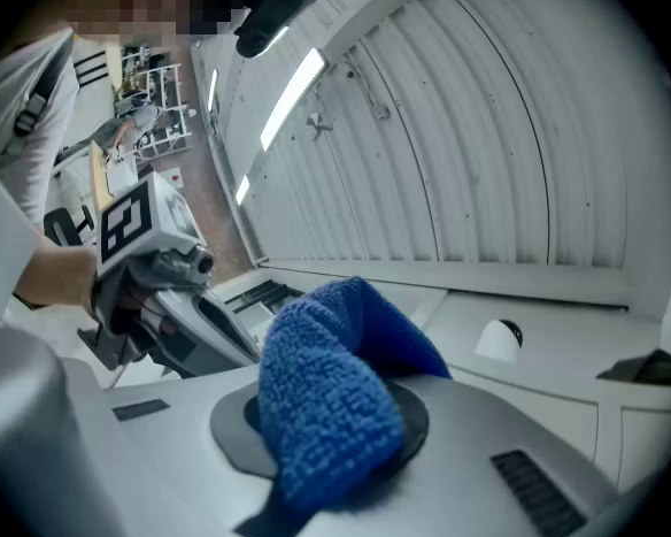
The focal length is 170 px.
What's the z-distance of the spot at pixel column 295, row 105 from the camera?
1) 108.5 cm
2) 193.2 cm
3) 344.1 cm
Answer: 1
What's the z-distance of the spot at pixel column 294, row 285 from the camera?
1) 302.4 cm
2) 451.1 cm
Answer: 1
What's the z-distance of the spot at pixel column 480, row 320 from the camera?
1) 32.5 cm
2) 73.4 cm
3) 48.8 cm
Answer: 2
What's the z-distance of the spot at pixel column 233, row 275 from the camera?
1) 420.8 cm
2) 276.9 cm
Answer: 1
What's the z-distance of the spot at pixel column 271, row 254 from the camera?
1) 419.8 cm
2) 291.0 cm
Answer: 1
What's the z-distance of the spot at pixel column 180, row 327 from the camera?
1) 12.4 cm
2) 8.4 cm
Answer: 2
